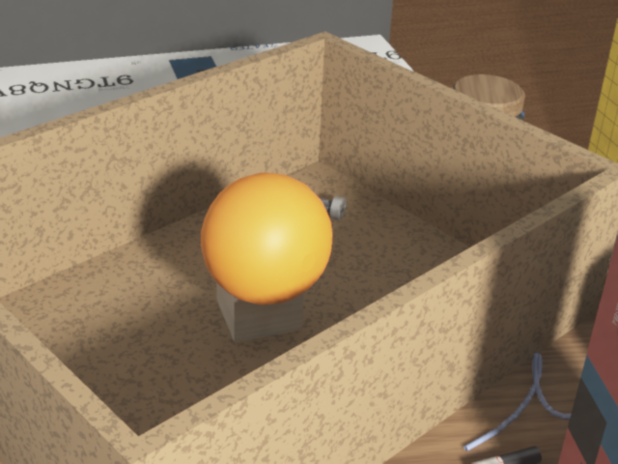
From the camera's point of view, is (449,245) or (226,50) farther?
(226,50)

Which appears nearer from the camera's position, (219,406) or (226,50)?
(219,406)

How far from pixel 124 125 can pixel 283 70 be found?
0.508 ft

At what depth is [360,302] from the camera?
28.19 inches

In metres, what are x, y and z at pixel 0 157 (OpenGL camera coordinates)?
(-0.206, 0.050, -0.653)

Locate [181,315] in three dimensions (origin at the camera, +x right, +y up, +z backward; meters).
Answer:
(-0.091, -0.059, -0.695)

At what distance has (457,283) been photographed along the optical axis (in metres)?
0.556

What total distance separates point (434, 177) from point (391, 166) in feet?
0.153

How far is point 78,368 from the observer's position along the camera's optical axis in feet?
2.117

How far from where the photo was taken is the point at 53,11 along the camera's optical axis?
39.94 inches

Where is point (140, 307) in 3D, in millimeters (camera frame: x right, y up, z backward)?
(-121, -54, -701)

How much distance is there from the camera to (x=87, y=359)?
65.3 centimetres

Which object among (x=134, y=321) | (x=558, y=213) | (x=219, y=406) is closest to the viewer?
(x=219, y=406)

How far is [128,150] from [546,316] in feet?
1.060

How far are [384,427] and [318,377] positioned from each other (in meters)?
0.093

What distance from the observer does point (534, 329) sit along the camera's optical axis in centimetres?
65.9

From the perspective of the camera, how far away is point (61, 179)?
0.696 meters

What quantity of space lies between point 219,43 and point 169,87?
0.370 m

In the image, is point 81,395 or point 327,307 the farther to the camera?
point 327,307

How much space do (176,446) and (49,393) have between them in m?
0.074

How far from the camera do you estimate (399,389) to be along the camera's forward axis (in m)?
0.564

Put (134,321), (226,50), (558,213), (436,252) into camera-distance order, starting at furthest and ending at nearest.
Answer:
(226,50) → (436,252) → (134,321) → (558,213)

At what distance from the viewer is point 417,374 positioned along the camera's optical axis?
1.874 ft
